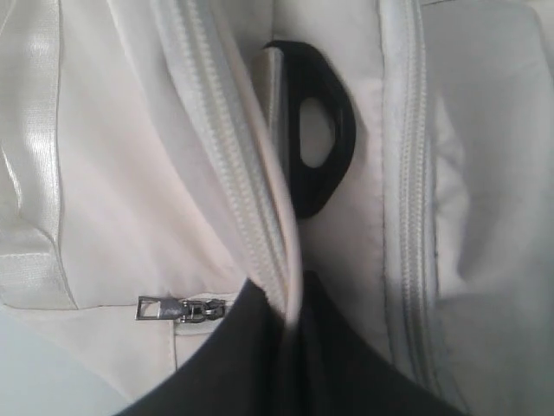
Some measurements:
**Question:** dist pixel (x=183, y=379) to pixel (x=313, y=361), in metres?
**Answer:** 0.02 metres

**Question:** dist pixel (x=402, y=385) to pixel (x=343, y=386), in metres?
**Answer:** 0.01 metres

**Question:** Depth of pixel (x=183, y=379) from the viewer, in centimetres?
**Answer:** 7 centimetres

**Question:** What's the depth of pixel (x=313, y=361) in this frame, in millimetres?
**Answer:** 76 millimetres

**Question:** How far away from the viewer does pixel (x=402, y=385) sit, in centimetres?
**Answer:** 7 centimetres

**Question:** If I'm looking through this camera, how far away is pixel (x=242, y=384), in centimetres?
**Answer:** 7 centimetres

